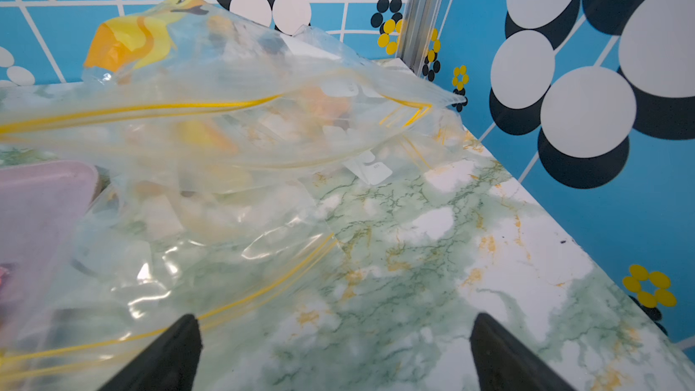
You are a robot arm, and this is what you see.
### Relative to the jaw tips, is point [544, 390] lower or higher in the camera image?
In the camera image, point [544, 390] appears lower than the jaw tips.

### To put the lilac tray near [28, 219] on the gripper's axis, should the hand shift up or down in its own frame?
In gripper coordinates, the vertical direction toward the lilac tray near [28, 219] is down.

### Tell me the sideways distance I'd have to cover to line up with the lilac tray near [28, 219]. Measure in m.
Taken left-right from the claw, the lilac tray near [28, 219] is located 0.218 metres left.

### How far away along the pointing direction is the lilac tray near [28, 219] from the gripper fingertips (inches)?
To be level with the lilac tray near [28, 219], the gripper must still advance 4.0 inches.

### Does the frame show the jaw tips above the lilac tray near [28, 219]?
No.

